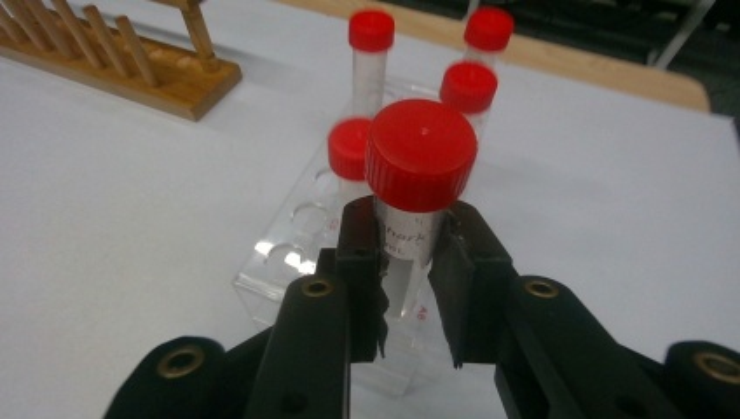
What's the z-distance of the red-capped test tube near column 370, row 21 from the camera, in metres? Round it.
roughly 0.17 m
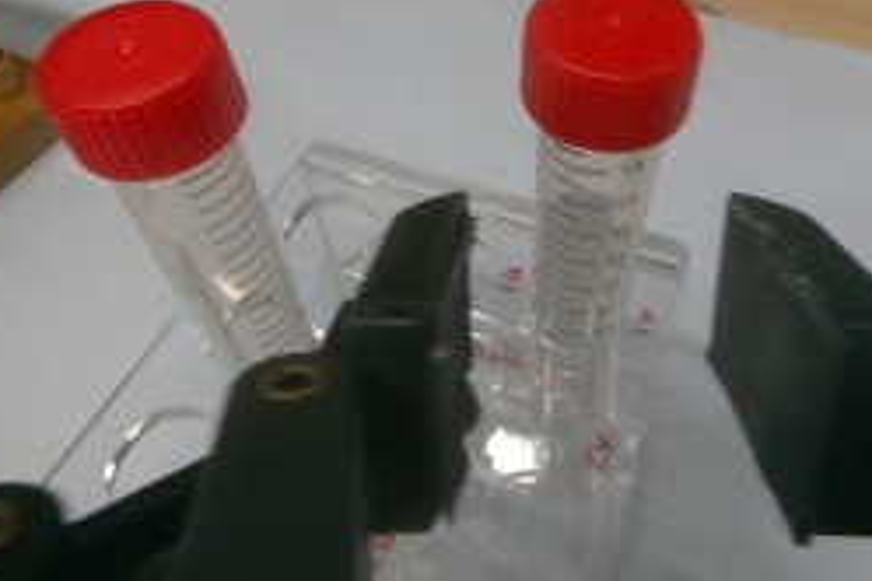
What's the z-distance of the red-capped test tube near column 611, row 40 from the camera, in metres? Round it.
roughly 0.08 m
